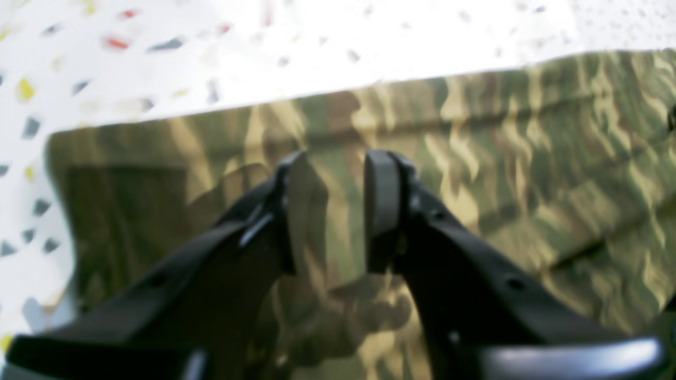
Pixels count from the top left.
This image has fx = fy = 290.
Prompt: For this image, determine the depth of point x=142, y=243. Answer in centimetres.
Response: About 13 centimetres.

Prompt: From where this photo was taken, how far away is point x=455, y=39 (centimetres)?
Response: 23 centimetres.

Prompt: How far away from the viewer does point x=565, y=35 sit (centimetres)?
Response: 26 centimetres or so.

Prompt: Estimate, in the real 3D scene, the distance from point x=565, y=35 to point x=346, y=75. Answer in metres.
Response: Around 0.22 metres.

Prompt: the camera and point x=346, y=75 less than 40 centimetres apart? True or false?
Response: true

